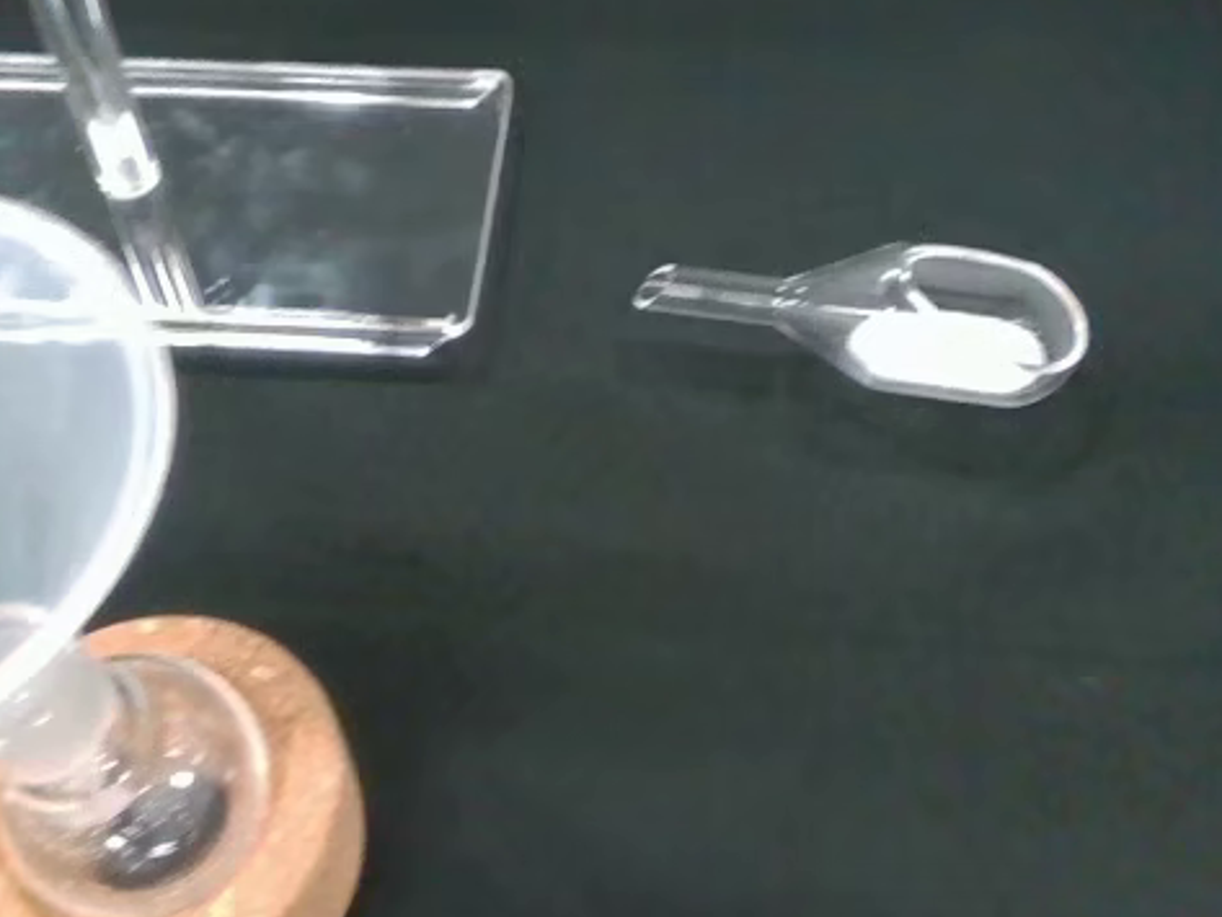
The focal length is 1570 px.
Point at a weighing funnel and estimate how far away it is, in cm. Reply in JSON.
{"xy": [915, 324], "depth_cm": 37.9}
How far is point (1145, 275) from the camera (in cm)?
40.1
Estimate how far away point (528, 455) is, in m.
0.39
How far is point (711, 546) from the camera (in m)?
0.37
